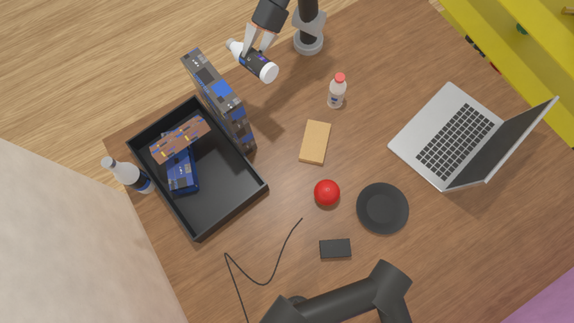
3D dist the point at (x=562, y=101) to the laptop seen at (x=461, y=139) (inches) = 25.3
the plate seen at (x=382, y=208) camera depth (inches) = 39.4
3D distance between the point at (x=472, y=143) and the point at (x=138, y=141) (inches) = 41.4
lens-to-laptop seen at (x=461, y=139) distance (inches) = 41.3
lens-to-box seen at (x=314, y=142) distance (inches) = 41.4
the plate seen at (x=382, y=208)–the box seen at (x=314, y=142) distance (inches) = 11.3
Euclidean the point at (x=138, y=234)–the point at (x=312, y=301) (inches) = 41.6
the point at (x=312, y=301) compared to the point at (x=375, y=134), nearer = point at (x=312, y=301)
